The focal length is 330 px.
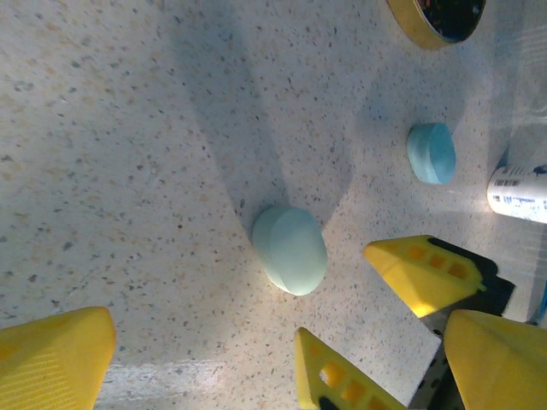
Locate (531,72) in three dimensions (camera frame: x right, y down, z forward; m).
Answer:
(0.367, -0.188, 0.469)

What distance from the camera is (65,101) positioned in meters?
0.146

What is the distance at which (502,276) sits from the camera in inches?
19.35

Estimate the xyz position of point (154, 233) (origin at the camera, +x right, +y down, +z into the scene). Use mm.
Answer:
(-63, 15, 176)

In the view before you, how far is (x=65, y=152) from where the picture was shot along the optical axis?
0.148m

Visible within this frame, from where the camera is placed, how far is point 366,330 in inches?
11.79

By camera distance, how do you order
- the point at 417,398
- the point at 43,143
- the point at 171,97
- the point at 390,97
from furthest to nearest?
the point at 390,97 → the point at 417,398 → the point at 171,97 → the point at 43,143

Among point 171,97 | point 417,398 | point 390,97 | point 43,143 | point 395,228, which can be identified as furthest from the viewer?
point 395,228

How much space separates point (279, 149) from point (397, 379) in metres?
0.280

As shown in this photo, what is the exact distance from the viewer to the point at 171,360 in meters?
0.190

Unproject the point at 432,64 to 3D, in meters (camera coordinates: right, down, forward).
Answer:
(0.153, -0.134, 0.316)

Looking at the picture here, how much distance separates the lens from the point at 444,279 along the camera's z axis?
178mm

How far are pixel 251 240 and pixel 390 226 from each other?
150 millimetres

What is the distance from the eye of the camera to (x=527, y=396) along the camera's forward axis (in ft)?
0.209

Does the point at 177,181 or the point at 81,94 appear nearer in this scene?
the point at 81,94

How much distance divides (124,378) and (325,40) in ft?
0.801

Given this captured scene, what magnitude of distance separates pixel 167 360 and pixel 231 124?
14.1 centimetres

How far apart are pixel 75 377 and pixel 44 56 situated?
131 millimetres

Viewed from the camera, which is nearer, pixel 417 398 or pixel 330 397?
pixel 330 397

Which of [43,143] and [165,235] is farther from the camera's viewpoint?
[165,235]

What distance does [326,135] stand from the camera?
243mm

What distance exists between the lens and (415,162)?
0.989ft

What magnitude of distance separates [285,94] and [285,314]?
6.01 inches
